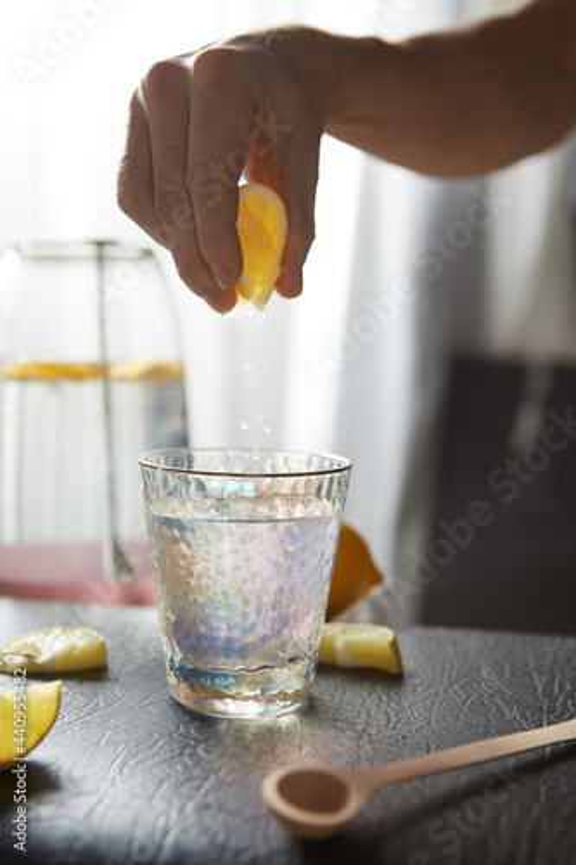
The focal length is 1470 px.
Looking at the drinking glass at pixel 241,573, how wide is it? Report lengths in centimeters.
Probably around 6.7 centimeters.
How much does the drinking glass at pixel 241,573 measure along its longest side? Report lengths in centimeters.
10.0 centimeters, roughly.
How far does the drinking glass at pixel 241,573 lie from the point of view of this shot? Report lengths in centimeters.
55.0 centimeters from the camera.
